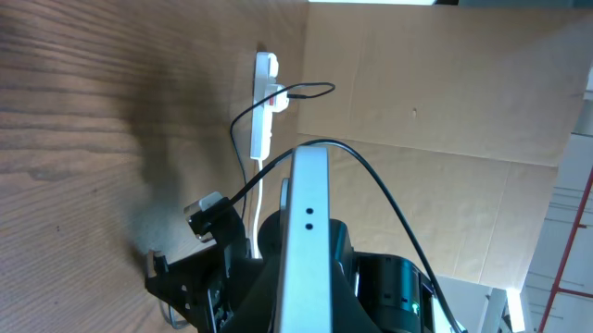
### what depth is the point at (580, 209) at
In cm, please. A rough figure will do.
273 cm

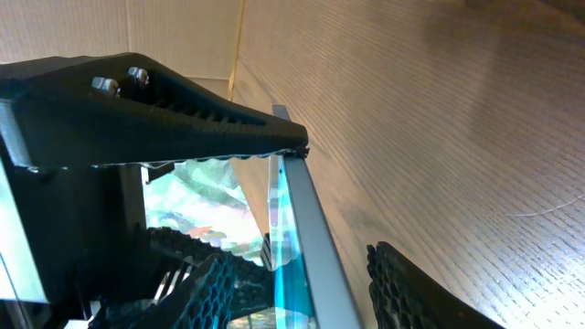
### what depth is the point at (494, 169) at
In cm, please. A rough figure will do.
19 cm

